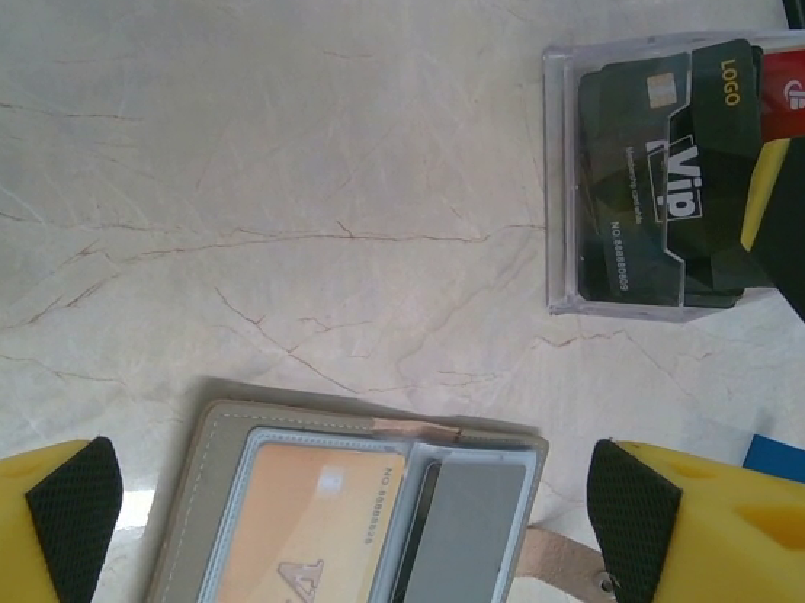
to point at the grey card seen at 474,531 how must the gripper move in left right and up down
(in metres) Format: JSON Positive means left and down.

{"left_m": -0.046, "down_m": 0.111}

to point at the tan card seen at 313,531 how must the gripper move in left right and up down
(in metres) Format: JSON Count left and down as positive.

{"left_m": 0.011, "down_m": 0.076}

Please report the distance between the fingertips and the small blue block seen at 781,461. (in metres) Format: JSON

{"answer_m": 0.406}

